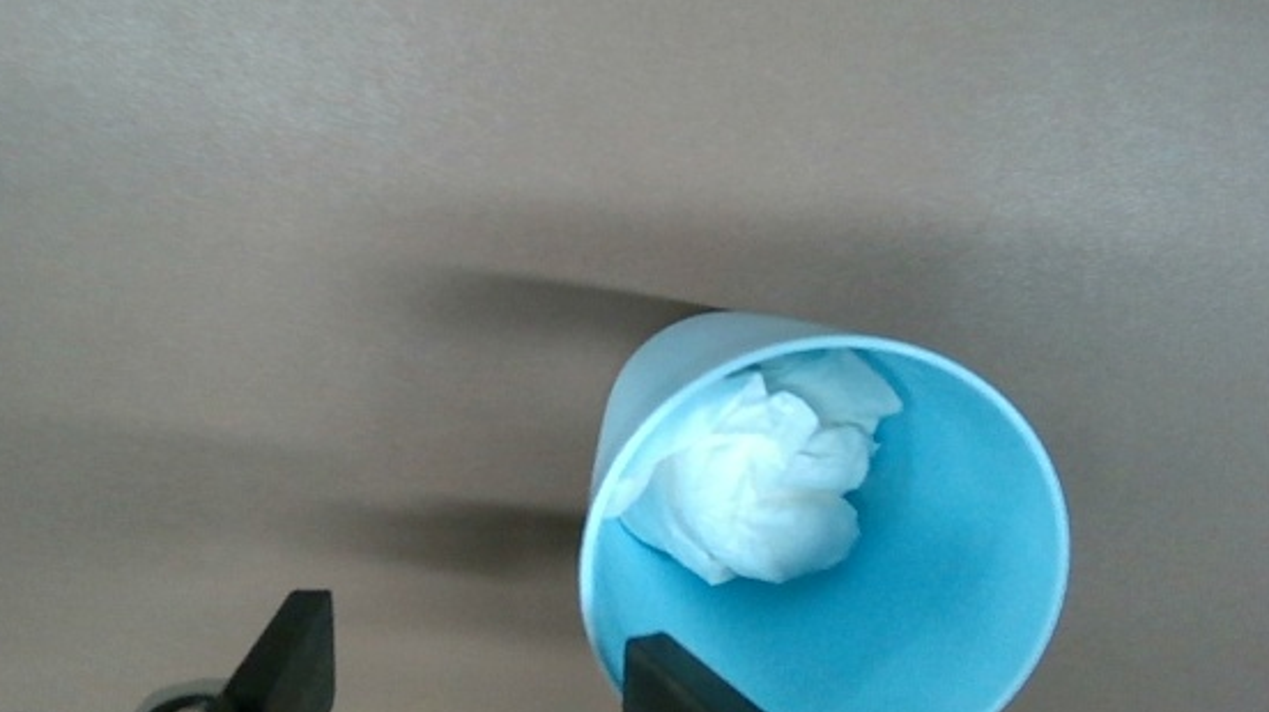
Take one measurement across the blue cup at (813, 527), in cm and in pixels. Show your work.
True span ~ 7.7 cm
Opposite edges: (597, 471), (1062, 593)
Apparent span = sqrt((1062 - 597)**2 + (593 - 471)**2) = 481 px
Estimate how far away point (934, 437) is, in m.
0.179
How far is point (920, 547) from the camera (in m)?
0.176
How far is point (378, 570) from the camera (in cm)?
22.5
